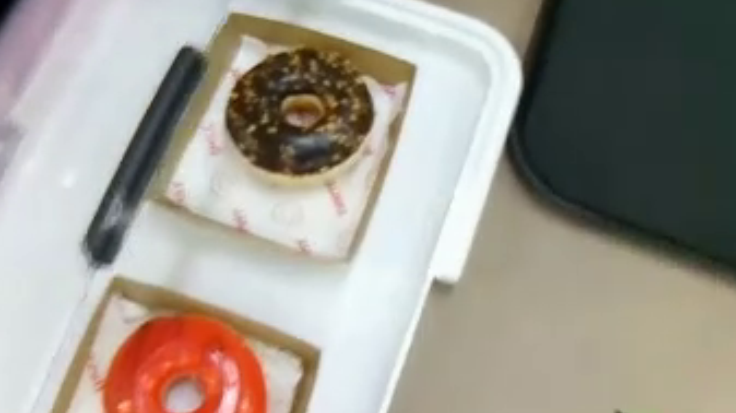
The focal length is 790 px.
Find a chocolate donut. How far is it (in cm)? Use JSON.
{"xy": [300, 112], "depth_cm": 49.2}
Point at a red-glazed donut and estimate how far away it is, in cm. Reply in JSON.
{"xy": [169, 350], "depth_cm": 42.2}
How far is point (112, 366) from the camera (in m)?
0.43
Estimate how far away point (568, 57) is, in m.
0.53
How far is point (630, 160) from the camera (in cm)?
51.2
